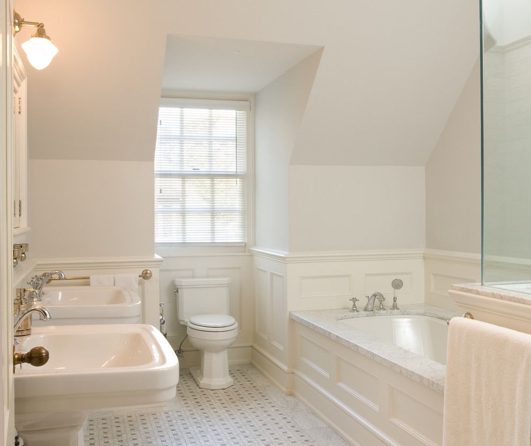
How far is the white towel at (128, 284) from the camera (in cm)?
371.1
